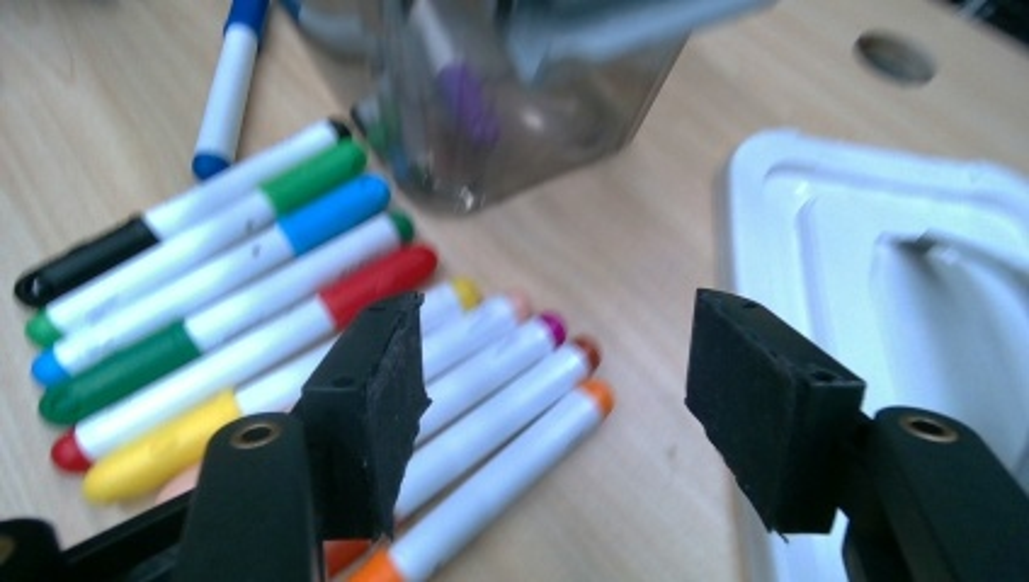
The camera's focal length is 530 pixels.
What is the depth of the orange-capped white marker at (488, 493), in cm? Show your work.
Actual size ≈ 1.5 cm
Edges: (472, 475), (502, 510)
Apparent size = √((502 − 472)² + (510 − 475)²) = 46 px
Depth = focal length × actual size / apparent size = 530 × 1.5 / 46 = 17.3 cm
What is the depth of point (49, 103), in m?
0.238
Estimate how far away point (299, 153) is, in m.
0.220
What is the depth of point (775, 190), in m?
0.247
